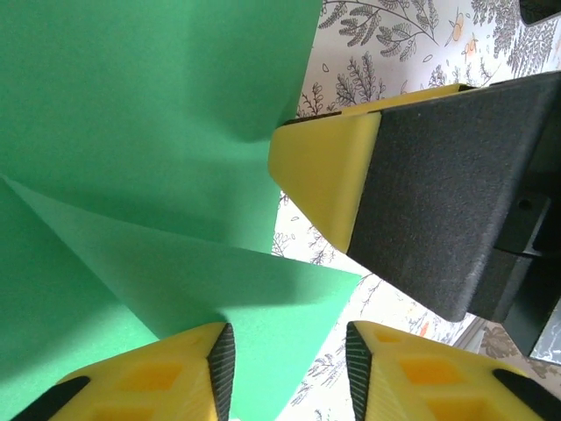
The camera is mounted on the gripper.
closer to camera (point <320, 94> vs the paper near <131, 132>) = The paper near <131, 132>
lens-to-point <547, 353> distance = 0.082 meters
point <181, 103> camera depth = 0.094 meters
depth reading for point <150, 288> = 0.085 meters
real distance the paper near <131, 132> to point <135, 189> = 0.015 meters
